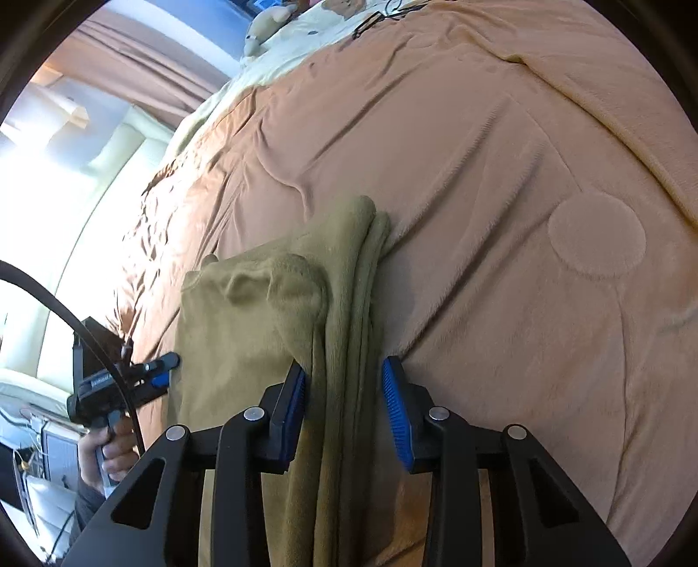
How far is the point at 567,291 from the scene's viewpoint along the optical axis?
84 millimetres

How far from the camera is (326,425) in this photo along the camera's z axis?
107 mm

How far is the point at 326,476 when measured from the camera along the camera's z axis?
0.324 ft

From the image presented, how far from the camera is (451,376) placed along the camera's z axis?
0.104 metres

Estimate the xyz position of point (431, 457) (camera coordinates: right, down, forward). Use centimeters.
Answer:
(2.3, 4.5, 6.2)

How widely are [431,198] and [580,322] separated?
10.3 centimetres

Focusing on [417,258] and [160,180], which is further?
[160,180]

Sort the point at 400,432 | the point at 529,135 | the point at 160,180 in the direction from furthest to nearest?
the point at 160,180, the point at 529,135, the point at 400,432

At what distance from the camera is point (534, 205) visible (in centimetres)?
10.5

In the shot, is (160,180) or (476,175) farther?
(160,180)

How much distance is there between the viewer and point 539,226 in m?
0.101

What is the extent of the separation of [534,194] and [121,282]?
1.056 meters

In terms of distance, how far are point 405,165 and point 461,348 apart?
12.7 cm

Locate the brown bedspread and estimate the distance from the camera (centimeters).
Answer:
[523,174], 11.2 centimeters

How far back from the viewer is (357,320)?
0.430 ft

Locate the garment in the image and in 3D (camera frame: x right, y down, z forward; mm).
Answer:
[244,331], at (-72, 28, 186)

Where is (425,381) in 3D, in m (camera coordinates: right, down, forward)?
(0.034, 0.038, 0.110)

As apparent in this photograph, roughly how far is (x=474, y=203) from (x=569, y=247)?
56 millimetres

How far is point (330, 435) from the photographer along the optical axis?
10.5 cm
